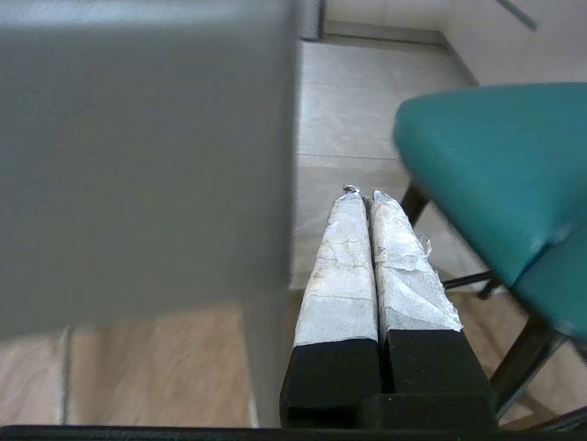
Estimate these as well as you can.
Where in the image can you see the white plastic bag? White plastic bag not found.
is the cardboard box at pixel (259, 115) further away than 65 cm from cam Not in view.
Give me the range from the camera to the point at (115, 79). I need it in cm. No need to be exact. Roughly 20 cm.
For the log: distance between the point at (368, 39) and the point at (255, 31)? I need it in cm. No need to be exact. Roughly 231 cm.
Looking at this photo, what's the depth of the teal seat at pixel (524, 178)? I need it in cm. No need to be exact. Roughly 38 cm.
